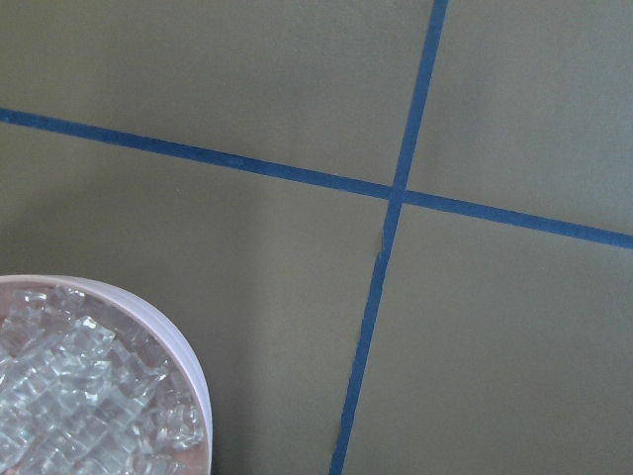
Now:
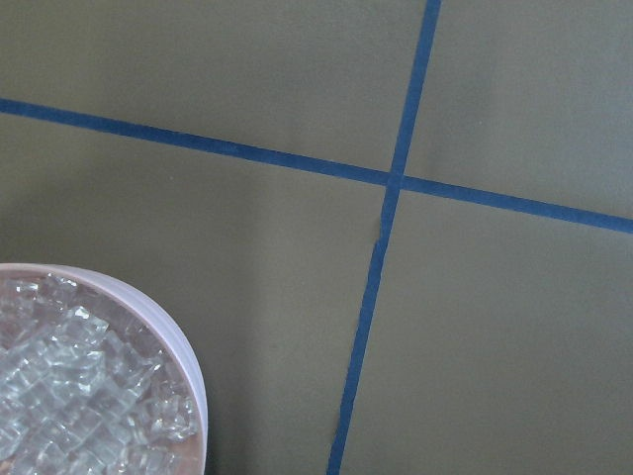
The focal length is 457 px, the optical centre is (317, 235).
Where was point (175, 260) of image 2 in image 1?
[180, 271]
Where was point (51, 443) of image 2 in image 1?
[57, 452]
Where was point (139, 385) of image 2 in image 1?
[145, 394]
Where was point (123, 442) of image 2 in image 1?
[128, 451]
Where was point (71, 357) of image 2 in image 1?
[78, 367]
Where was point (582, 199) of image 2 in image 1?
[580, 214]
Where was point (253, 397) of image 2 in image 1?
[256, 406]
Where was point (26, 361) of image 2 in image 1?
[34, 370]
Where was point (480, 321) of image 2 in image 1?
[479, 333]
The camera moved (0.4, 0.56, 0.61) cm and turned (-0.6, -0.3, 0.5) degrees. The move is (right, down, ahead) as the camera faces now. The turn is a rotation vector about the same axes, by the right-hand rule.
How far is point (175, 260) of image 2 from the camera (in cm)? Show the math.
Match in image 1: (180, 271)
Lens distortion: small
Without the rotation = (180, 271) rotated by (0.6, 0.3, -0.5) degrees = (183, 267)
Shift in x = 183 - 175 = 8 px, too small to triangulate
Estimated depth ≈ 33.7 cm
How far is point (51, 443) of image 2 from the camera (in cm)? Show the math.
Match in image 1: (57, 452)
Lens distortion: small
Without the rotation = (57, 452) rotated by (0.6, 0.3, -0.5) degrees = (63, 448)
Shift in x = 63 - 51 = 12 px
Pixels from centre = 63 - 317 = -254 px
Depth = (focal length * move right - pixels from centre * move ahead) / shift = (457 * 0.4 - (-254) * 0.61) / 12 = (182.8 - (-154.94)) / 12 = 337.74 / 12 = 28.1 cm
